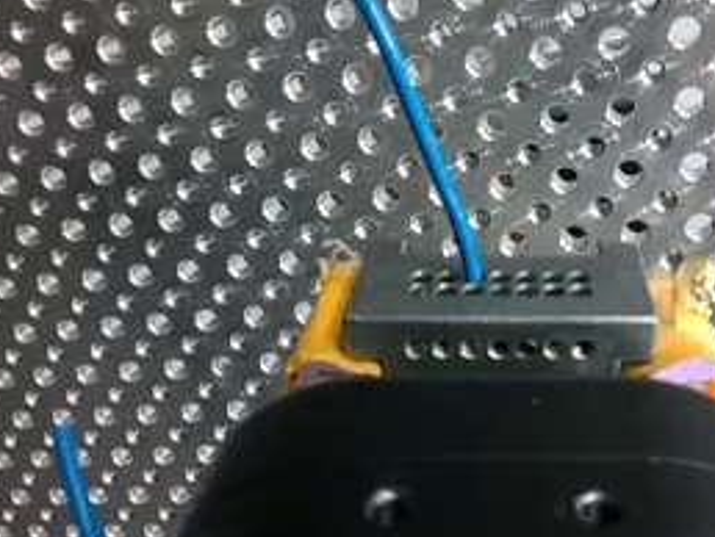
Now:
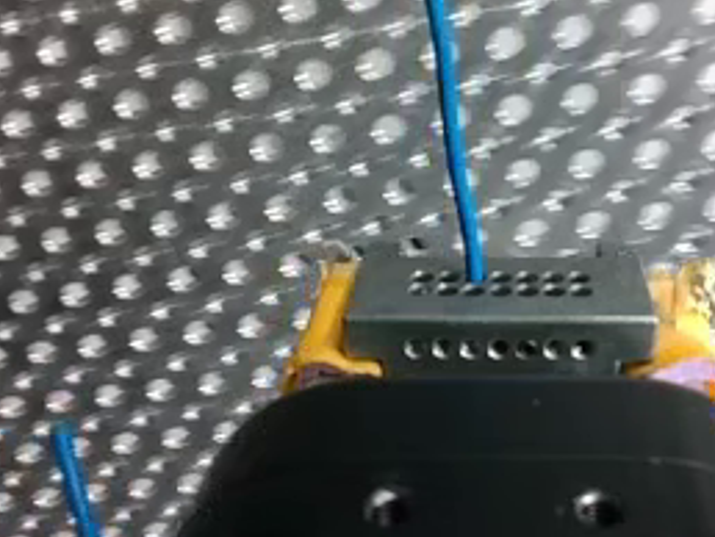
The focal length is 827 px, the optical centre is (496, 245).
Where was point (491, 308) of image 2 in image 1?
moved
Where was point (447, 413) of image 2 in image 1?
on the gripper
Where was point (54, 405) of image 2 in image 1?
hidden
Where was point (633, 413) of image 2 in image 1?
on the gripper
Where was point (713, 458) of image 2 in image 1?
on the gripper
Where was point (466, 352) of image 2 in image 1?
moved
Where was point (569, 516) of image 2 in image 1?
on the gripper
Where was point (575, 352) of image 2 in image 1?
moved
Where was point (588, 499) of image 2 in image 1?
on the gripper
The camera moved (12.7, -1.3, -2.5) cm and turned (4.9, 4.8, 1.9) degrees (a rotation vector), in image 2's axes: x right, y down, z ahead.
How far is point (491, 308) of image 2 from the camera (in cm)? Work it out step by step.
In image 1: it moved, so can't triangulate
Estimated depth ≈ 11.7 cm
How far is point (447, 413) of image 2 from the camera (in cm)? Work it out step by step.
In image 1: it moves with the camera, so can't triangulate
Estimated depth ≈ 8.3 cm
